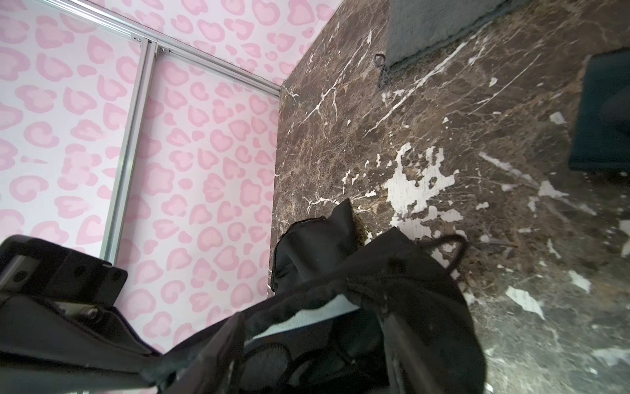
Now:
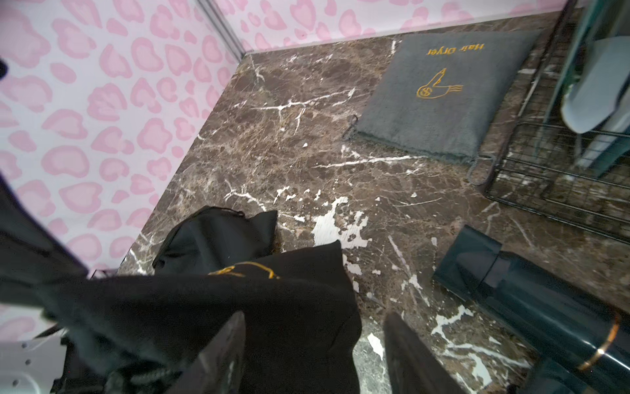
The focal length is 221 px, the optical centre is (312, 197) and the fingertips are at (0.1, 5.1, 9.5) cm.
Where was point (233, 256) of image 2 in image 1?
[320, 257]
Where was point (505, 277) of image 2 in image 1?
out of view
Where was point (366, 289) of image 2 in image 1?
[478, 233]
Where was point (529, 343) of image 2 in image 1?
out of view
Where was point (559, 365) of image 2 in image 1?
out of view
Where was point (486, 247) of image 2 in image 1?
out of view
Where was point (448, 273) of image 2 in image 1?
[595, 148]
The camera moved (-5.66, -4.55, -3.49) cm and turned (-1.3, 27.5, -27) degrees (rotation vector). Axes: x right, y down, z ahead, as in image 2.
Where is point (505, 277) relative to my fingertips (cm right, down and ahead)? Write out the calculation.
In image 1: out of view, so can't triangulate
Estimated depth ≈ 20.9 cm
Right of the camera ≈ 18.3 cm
Down from the camera ≈ 7.0 cm
From the fingertips = (right, down, depth) - fingertips = (18.3, 7.0, 20.9) - (0.1, 5.1, 9.5) = (18.2, 1.9, 11.4) cm
Would closing now pinch that exact spot? no
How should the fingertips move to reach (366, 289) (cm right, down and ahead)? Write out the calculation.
In image 1: (478, 233)
Lens distortion: small
Without the rotation = (478, 233) rotated by (1.3, -27.5, 27) degrees = (326, 259)
Disparity in x = 326 - 366 = -40 px
Pixels from centre = 326 - 312 = 14 px
Depth = (focal length * move right - pixels from centre * move ahead) / disparity = (221 * (-5.66) - 14 * (-3.49)) / (-40) = (-1250.86 - (-48.86)) / (-40) = -1202 / (-40) = 30.1 cm
Right of the camera ≈ 7.3 cm
Down from the camera ≈ 11.7 cm
From the fingertips = (right, down, depth) - fingertips = (7.3, 11.7, 30.1) - (0.1, 5.1, 9.5) = (7.2, 6.6, 20.6) cm
Would closing now pinch that exact spot? no
